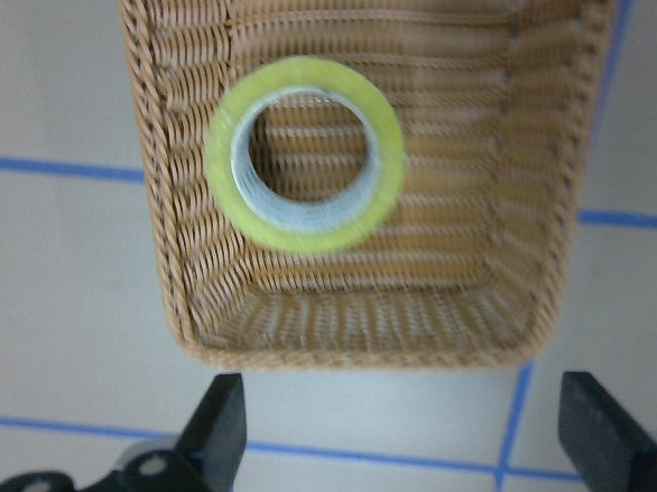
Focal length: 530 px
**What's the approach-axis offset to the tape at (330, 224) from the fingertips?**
Around 6 in.

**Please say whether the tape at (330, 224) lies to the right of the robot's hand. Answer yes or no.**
No.

